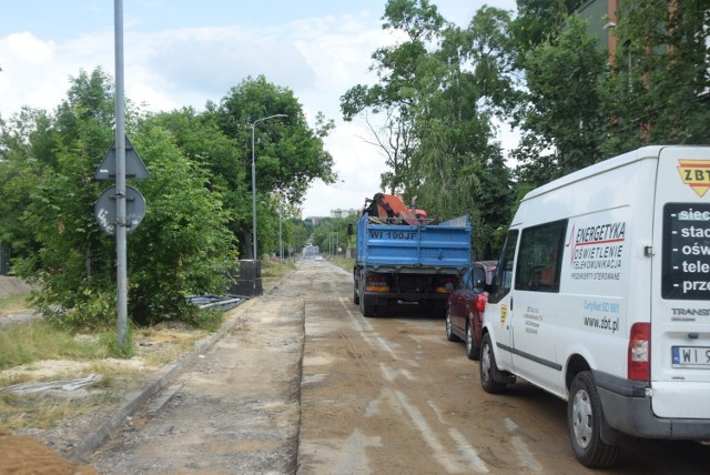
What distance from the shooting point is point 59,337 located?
9680mm

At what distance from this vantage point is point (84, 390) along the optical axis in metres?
7.09

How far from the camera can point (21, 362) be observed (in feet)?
27.3

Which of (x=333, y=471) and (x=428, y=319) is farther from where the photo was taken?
(x=428, y=319)

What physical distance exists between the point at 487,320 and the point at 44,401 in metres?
5.08

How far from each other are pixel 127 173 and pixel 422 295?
8957 millimetres

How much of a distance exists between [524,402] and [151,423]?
4217 mm

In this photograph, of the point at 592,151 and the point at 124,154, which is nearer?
the point at 124,154

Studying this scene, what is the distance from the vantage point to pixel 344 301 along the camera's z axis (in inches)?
907

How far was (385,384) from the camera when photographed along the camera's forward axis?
8.32 metres

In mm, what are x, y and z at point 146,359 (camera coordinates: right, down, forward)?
(-3045, 1778, 9219)

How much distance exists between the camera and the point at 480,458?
5.28 meters

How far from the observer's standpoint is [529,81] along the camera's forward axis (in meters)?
14.3

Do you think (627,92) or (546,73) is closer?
(627,92)

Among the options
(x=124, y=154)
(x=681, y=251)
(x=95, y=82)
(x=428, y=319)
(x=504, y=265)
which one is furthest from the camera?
(x=95, y=82)

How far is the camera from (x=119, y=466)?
5.17 metres

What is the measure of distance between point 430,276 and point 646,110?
7650mm

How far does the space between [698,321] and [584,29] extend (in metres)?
11.3

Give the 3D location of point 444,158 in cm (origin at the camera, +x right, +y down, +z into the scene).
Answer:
(369, -327, 2600)

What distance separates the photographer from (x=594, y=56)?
44.3ft

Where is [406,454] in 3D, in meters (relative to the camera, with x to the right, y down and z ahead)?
(0.44, 1.86, 5.40)

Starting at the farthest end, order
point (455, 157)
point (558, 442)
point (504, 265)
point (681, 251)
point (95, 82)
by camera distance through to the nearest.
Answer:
point (95, 82) → point (455, 157) → point (504, 265) → point (558, 442) → point (681, 251)

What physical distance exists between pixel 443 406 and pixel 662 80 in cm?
584
